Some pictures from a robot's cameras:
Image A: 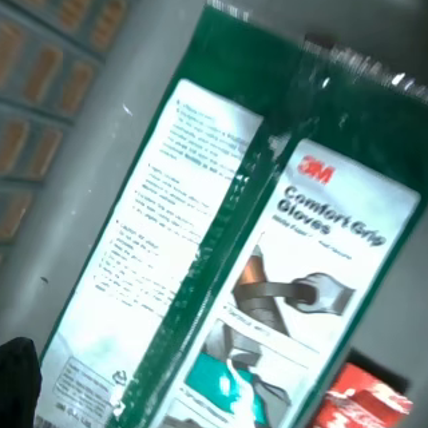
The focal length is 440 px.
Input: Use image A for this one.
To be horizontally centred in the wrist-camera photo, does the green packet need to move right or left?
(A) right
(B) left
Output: B
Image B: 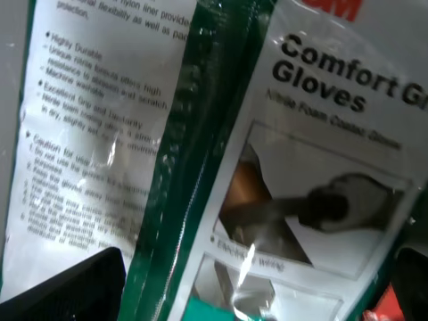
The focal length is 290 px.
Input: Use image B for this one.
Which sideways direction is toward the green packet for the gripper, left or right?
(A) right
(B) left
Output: A
